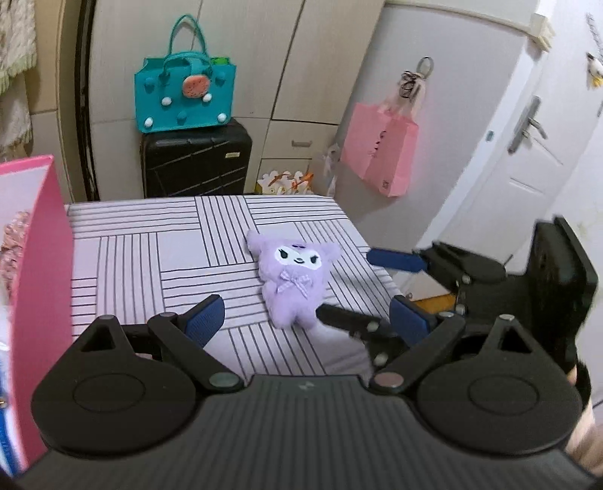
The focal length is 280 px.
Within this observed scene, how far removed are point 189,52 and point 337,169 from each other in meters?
0.818

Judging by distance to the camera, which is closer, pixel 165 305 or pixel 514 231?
pixel 165 305

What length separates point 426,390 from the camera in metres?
0.051

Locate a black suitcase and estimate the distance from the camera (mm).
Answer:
(196, 161), 763 mm

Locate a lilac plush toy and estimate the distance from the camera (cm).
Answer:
(292, 279), 25.9 cm

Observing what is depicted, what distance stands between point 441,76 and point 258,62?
60.6 centimetres

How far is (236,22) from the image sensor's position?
2.267 ft

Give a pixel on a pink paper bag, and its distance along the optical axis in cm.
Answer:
[381,150], 88.6 cm

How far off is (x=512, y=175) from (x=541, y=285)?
879 mm

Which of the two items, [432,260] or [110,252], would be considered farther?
[110,252]

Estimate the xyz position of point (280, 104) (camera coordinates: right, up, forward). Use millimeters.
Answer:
(-88, 491, 996)

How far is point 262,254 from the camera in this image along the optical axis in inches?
10.91

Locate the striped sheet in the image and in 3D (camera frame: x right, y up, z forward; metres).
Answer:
[150, 256], at (-0.159, -0.025, 0.260)

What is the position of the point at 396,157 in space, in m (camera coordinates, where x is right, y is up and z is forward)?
(0.288, 0.236, 0.823)

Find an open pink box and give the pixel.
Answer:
(41, 283)

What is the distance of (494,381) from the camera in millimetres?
48

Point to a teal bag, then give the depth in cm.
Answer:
(185, 94), 63.0 cm

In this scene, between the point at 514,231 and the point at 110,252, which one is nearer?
the point at 110,252

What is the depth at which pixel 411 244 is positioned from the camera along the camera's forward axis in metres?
0.899

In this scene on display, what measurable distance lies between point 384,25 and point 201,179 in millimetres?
942

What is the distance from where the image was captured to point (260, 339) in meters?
0.235

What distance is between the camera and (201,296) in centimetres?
24.8

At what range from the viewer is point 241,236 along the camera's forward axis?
0.324 metres
